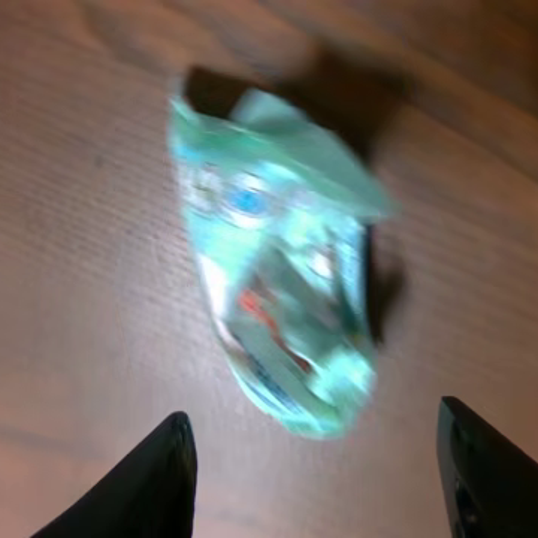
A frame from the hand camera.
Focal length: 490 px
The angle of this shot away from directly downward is 28°.
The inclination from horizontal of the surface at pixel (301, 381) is 18°.
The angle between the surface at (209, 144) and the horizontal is 35°.
